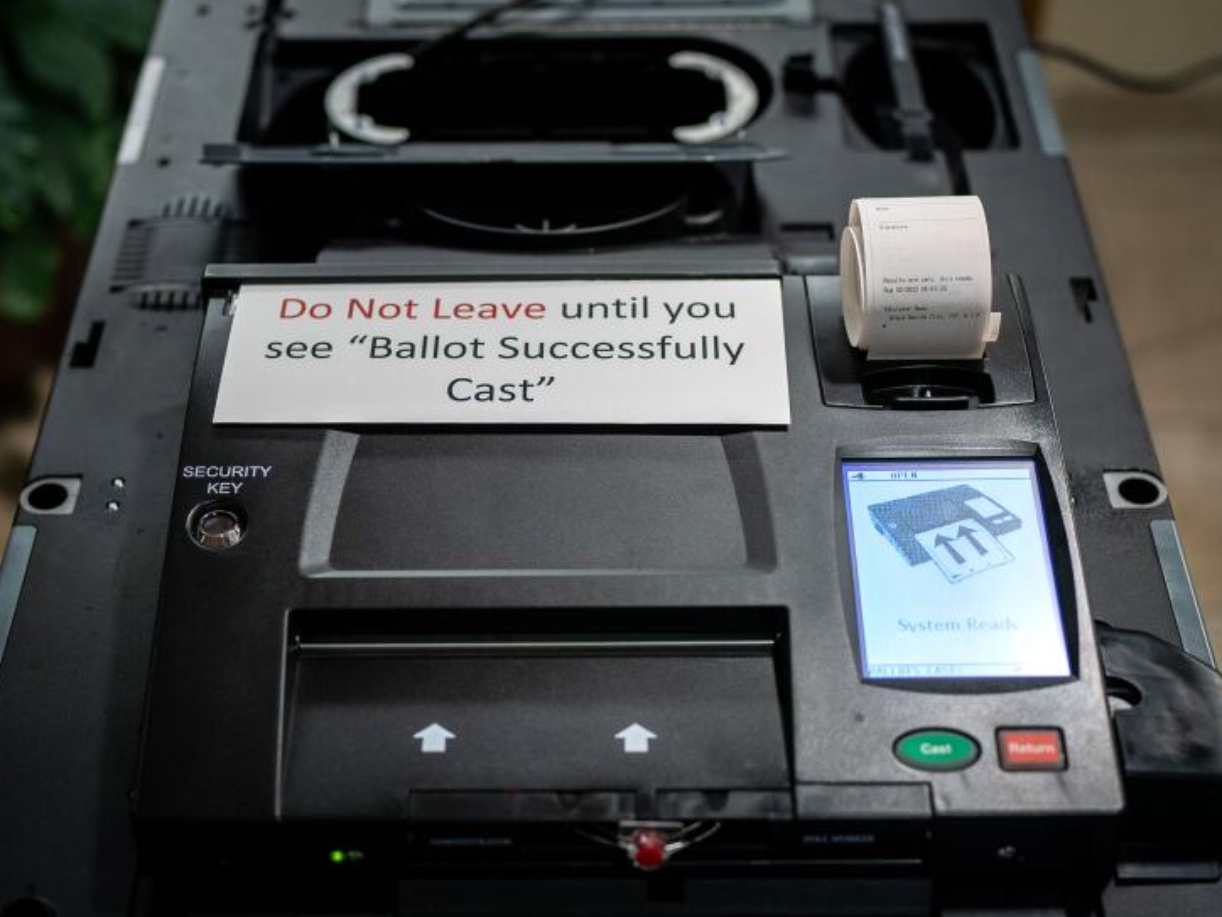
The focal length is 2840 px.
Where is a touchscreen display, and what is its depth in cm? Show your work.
Pixel: (952, 571)
Endpoints: (886, 461), (1015, 676)
Span in pixels = √((1015 - 886)² + (676 - 461)²) = 251 px
Real span ≈ 11.8 cm
Depth = focal length × real span / span in pixels = 2840 × 11.8 / 251 = 133.5 cm
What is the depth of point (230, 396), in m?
1.402
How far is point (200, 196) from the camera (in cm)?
163.1
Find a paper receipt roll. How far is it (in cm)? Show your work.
Pixel: (917, 277)
Endpoints: (897, 198), (940, 357)
Span in pixels = √((940 - 897)² + (357 - 198)²) = 165 px
Real span ≈ 8.1 cm
Depth = focal length × real span / span in pixels = 2840 × 8.1 / 165 = 139.4 cm
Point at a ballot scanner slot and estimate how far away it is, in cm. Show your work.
Pixel: (532, 716)
Endpoints: (286, 720), (784, 708)
Span in pixels = √((784 - 286)² + (720 - 708)²) = 498 px
Real span ≈ 23.0 cm
Depth = focal length × real span / span in pixels = 2840 × 23.0 / 498 = 131.2 cm
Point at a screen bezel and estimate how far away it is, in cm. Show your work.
Pixel: (1054, 556)
Endpoints: (841, 451), (1082, 674)
Span in pixels = √((1082 - 841)² + (674 - 451)²) = 328 px
Real span ≈ 15.5 cm
Depth = focal length × real span / span in pixels = 2840 × 15.5 / 328 = 134.2 cm
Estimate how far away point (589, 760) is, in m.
1.292
